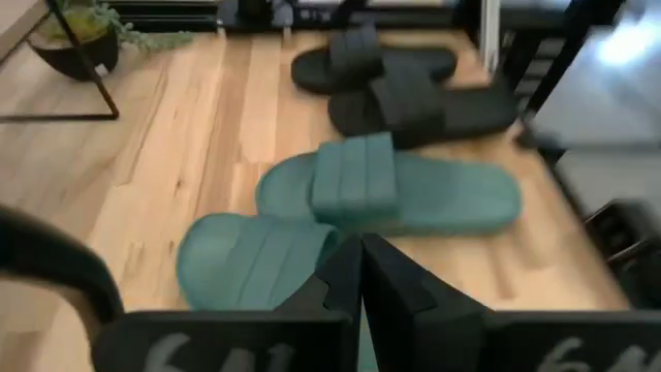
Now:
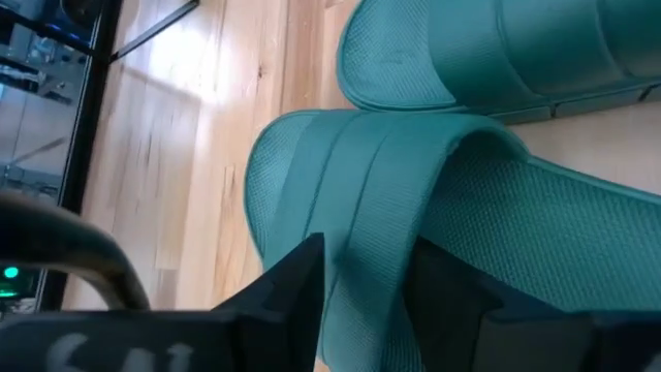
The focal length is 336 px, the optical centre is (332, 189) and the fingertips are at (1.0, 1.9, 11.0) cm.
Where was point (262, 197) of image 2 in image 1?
[196, 264]
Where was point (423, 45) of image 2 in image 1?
[303, 198]
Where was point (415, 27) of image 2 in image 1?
[298, 188]
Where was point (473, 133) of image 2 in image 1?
[332, 233]
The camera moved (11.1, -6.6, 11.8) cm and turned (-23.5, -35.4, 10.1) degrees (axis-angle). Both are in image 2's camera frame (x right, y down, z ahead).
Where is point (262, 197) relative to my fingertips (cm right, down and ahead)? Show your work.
In image 1: (196, 264)
Lens distortion: small
Without the rotation = (196, 264) rotated by (23.5, 35.4, -10.1) degrees = (416, 123)
Disparity in x = 416 - 262 = 154 px
Pixels from centre = 416 - 332 = 84 px
Depth = (focal length * move right - pixels from centre * move ahead) / disparity = (336 * 11.1 - 84 * 11.8) / 154 = (3729.6 - 991.2) / 154 = 2738.4 / 154 = 17.8 cm
Right of the camera = (x - centre x) * depth / focal length = (262 - 332) * 17.8 / 336 = -3.7 cm
Down from the camera = (y - centre y) * depth / focal length = (197 - 189) * 17.8 / 336 = 0.4 cm
Offset = (right, down, depth) - fingertips = (-3.7, 0.4, 17.8) - (1.0, 1.9, 11.0) = (-4.7, -1.5, 6.8) cm
Would the fingertips close on that exact spot? no
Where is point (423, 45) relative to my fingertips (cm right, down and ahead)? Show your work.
In image 1: (303, 198)
Lens distortion: small
Without the rotation = (303, 198) rotated by (23.5, 35.4, -10.1) degrees = (527, 22)
Disparity in x = 527 - 423 = 104 px
Pixels from centre = 527 - 332 = 195 px
Depth = (focal length * move right - pixels from centre * move ahead) / disparity = (336 * 11.1 - 195 * 11.8) / 104 = (3729.6 - 2301) / 104 = 1428.6 / 104 = 13.7 cm
Right of the camera = (x - centre x) * depth / focal length = (423 - 332) * 13.7 / 336 = 3.7 cm
Down from the camera = (y - centre y) * depth / focal length = (45 - 189) * 13.7 / 336 = -5.9 cm
Offset = (right, down, depth) - fingertips = (3.7, -5.9, 13.7) - (1.0, 1.9, 11.0) = (2.7, -7.8, 2.7) cm
Would the fingertips close on that exact spot? no
